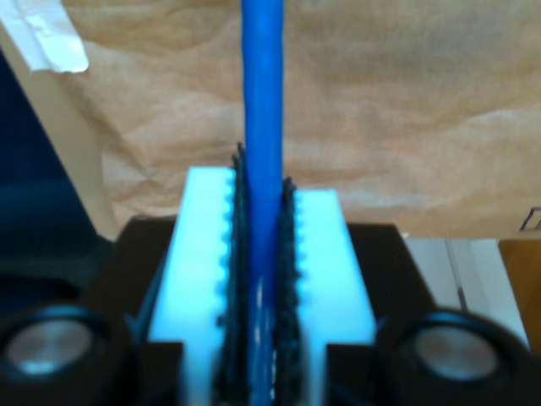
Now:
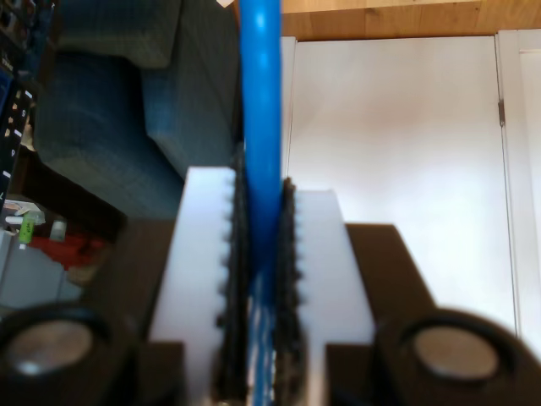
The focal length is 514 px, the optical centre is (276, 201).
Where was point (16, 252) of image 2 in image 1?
out of view
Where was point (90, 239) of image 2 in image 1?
out of view
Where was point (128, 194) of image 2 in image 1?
out of view
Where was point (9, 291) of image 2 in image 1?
out of view
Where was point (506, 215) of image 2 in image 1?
out of view
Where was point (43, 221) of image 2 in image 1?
out of view
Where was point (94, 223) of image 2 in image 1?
out of view
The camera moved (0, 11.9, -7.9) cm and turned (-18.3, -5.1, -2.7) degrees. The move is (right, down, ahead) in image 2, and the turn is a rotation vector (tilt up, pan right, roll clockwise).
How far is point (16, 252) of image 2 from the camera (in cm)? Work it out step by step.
Same point in image 1: out of view, so can't triangulate
Depth ≈ 338.8 cm
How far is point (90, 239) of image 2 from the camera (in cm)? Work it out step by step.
Same point in image 1: out of view, so can't triangulate
Depth ≈ 330.9 cm
